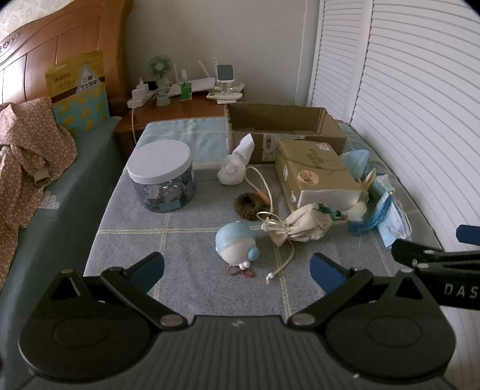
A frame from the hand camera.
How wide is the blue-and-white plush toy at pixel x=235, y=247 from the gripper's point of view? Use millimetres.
approximately 50 millimetres
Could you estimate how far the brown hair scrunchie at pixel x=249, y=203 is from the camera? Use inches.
approximately 13.2 inches
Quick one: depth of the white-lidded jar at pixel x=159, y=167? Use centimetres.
approximately 29.0 centimetres
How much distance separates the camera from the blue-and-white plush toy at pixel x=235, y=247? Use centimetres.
approximately 24.0 centimetres
